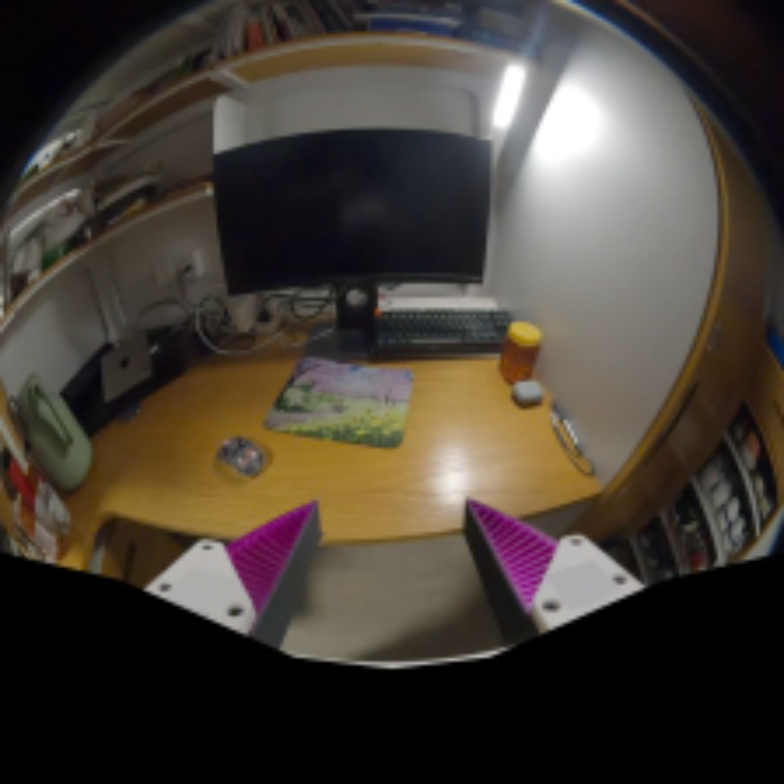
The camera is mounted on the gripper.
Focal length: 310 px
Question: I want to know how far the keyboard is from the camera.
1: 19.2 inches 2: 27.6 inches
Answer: 2: 27.6 inches

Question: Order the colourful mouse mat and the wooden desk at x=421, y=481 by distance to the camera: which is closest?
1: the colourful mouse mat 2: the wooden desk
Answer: 2: the wooden desk

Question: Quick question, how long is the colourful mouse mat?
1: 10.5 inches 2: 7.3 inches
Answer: 1: 10.5 inches

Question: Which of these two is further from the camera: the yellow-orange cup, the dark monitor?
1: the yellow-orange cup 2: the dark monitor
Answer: 1: the yellow-orange cup

